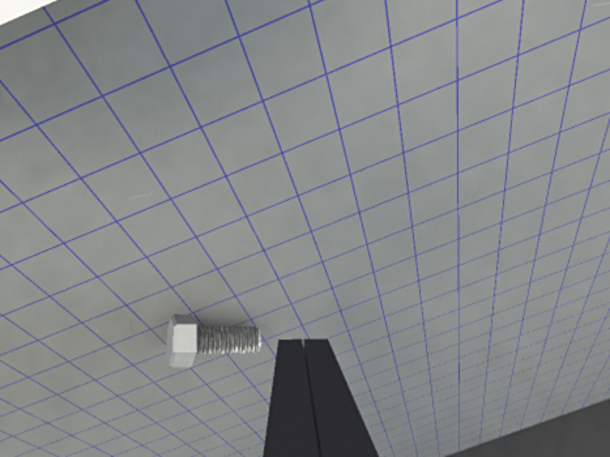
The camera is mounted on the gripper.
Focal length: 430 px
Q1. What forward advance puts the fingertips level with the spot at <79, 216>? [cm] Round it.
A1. 3 cm or so.

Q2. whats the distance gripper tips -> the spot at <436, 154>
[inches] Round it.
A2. Close to 3 in.

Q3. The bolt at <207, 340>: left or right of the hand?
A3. Left, that's it.

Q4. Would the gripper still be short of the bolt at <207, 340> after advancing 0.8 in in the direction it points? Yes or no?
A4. yes

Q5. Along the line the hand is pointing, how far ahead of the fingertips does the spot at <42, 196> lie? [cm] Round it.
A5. Approx. 3 cm.

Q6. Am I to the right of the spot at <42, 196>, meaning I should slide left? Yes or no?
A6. yes

